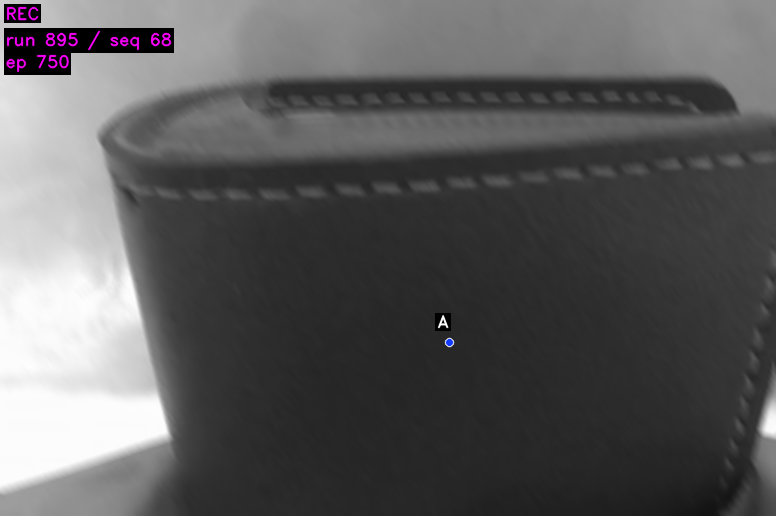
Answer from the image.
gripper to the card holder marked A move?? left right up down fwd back left 0.2cm, then up 3.0cm, then back 1.2cm
